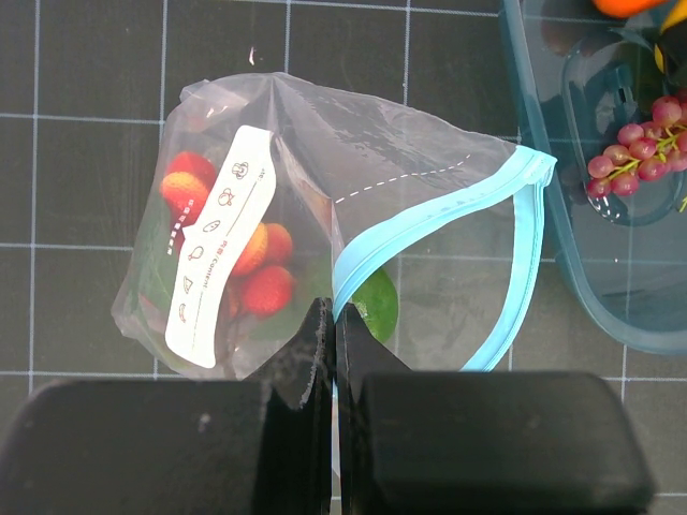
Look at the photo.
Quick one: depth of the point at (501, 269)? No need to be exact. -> approx. 38 cm
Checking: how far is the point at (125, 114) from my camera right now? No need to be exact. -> approx. 35 cm
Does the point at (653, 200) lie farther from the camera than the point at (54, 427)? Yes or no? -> yes
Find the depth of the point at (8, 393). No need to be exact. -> approx. 35 cm
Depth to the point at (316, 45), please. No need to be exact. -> approx. 36 cm
